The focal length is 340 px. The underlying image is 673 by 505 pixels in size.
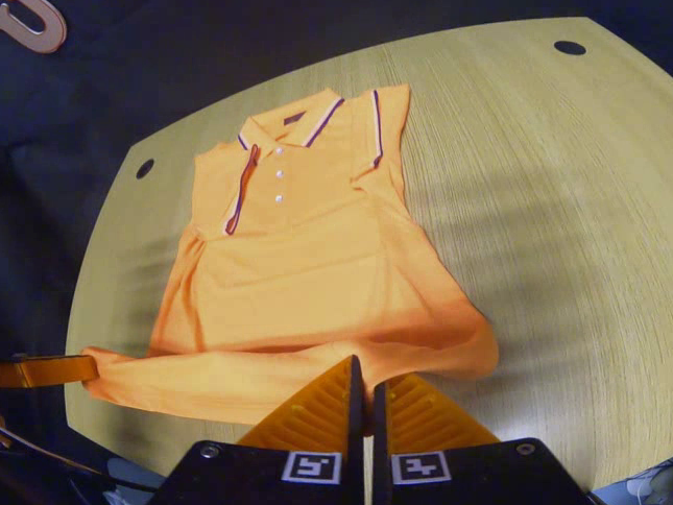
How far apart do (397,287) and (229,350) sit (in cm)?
17.6

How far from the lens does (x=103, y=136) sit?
2.003 ft

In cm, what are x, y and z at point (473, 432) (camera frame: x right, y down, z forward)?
(4.1, 6.6, 8.6)

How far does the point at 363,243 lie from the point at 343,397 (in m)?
0.205

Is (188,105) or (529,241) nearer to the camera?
(529,241)

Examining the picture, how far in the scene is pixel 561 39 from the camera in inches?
13.35

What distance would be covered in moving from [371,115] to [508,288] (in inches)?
11.46

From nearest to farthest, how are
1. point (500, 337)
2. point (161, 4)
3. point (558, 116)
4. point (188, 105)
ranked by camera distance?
point (500, 337), point (558, 116), point (161, 4), point (188, 105)

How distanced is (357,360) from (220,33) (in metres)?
0.598

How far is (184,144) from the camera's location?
56.7 cm

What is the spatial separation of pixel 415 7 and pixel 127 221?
0.653 m

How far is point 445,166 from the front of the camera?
317mm

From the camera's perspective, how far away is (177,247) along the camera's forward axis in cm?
41.8

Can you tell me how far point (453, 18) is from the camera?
0.418m

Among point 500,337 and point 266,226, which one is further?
point 266,226

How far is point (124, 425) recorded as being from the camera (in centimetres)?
31.6

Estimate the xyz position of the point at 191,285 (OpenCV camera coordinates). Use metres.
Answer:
(-0.168, 0.046, 0.362)

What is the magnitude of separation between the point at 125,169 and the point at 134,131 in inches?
4.18

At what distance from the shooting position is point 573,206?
24.1 cm

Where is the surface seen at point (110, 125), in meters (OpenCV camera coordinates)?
(-0.540, -0.316, 0.598)

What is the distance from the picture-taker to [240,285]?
1.105 feet

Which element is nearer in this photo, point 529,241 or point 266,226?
point 529,241

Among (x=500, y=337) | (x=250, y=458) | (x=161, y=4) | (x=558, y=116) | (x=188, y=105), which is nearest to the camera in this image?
(x=250, y=458)
